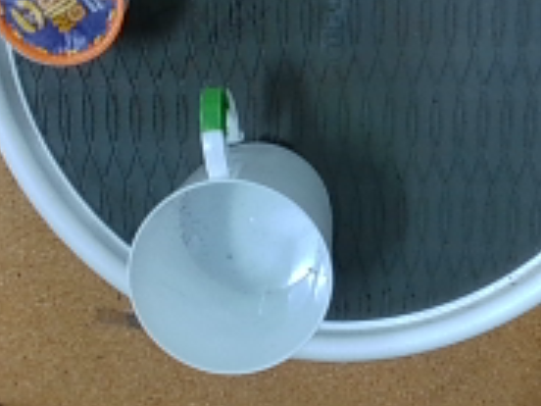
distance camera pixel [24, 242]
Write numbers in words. Sixty-one centimetres.
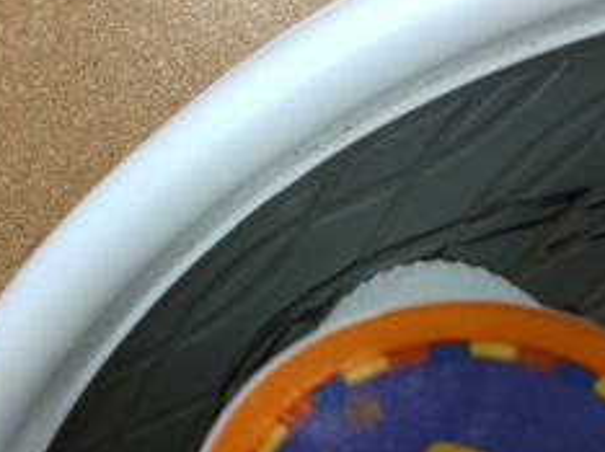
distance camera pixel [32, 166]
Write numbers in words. Thirty centimetres.
